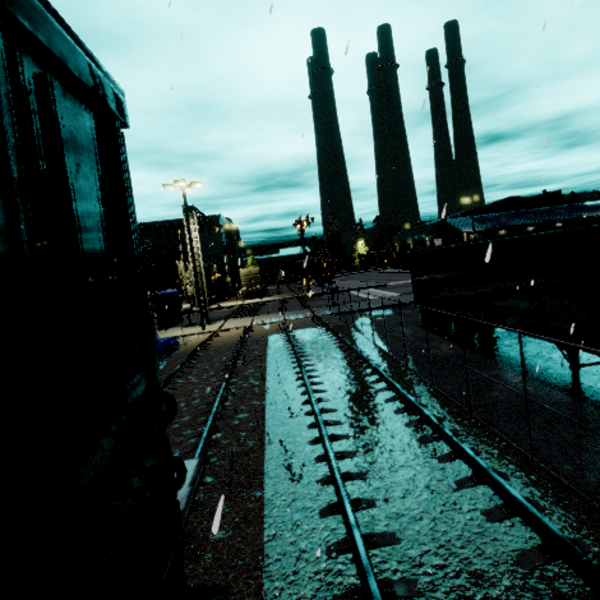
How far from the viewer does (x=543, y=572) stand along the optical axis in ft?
13.6

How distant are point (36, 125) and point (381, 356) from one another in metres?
13.1

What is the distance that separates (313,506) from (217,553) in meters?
1.39

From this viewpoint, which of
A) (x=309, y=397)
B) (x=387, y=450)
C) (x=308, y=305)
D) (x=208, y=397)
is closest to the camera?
(x=387, y=450)

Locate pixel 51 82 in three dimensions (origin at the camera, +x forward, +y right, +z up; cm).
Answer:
(220, -130, 115)

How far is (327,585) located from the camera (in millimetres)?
4530

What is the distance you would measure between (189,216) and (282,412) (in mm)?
23336

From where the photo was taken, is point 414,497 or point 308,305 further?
point 308,305

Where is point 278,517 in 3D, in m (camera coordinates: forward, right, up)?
(6.00, -0.28, -3.09)

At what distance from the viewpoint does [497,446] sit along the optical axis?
687 centimetres

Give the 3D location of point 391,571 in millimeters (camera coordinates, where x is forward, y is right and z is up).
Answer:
(4530, 1008, -2950)

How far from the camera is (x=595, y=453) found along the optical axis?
271 inches

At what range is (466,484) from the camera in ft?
19.1

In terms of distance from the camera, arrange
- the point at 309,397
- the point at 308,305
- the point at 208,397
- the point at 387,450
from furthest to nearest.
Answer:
the point at 308,305
the point at 208,397
the point at 309,397
the point at 387,450

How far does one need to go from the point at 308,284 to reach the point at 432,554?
45163 millimetres

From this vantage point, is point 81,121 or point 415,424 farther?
point 415,424

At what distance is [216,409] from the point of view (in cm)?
1052

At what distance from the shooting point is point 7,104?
1.71 m

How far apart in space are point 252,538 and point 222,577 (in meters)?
0.74

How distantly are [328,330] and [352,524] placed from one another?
15.5m

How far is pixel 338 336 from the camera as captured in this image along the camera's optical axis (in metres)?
18.1

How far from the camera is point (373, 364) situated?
482 inches

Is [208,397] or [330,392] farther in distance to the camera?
[208,397]
